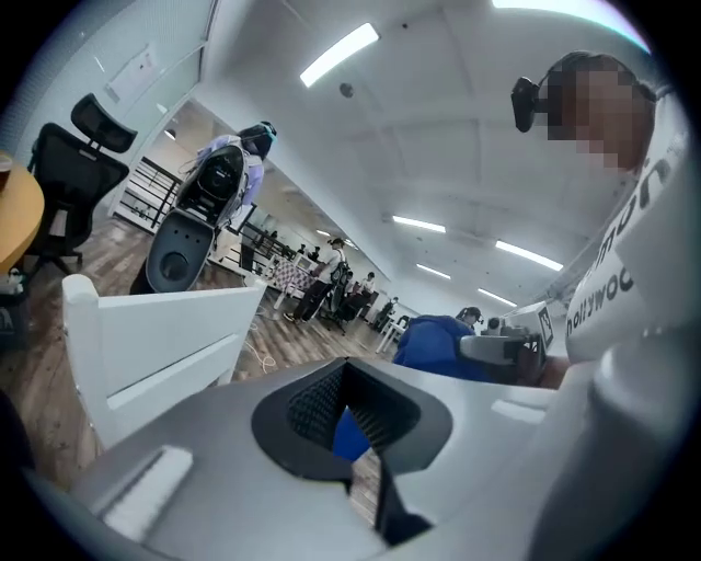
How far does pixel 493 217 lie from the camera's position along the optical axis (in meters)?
2.571

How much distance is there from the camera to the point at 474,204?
264.9cm

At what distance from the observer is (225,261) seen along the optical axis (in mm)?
2756

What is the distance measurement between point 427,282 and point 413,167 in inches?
141.33

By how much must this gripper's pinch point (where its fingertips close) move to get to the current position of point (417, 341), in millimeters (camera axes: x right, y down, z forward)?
(64, 11, 42)

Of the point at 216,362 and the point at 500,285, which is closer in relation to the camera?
the point at 216,362

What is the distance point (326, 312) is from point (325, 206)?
97.62 inches

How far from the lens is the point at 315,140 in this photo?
2.743m

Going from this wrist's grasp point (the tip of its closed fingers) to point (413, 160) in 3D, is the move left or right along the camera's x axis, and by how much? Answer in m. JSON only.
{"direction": "right", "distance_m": 1.299}

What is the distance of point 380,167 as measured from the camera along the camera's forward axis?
3.265 m

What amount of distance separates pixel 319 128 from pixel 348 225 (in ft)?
7.693

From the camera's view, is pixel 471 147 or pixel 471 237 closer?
pixel 471 147

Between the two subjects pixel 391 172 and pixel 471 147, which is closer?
pixel 471 147

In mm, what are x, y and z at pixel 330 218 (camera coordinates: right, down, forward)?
(-367, -1381, 3764)

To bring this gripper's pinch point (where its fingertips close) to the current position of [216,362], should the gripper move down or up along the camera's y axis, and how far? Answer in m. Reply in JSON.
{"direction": "down", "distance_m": 0.123}

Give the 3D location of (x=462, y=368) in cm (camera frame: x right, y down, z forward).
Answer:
(12.7, 9.9, 14.4)

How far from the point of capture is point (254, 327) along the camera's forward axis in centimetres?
169.2

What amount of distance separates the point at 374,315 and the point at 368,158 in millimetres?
4280

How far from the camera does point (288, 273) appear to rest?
2617 millimetres

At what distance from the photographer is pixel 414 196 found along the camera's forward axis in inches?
137.91

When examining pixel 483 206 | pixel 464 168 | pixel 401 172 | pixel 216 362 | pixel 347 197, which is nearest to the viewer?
pixel 216 362

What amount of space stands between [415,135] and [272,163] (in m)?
2.541

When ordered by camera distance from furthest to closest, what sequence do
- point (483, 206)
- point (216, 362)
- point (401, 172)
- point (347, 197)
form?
point (347, 197)
point (401, 172)
point (483, 206)
point (216, 362)

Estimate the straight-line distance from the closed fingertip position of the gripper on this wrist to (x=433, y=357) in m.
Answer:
0.089

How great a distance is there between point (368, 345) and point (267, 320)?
7.907 ft

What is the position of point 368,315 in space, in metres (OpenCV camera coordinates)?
(0.717, 1.199, 5.124)

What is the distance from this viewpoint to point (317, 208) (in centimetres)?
350.7
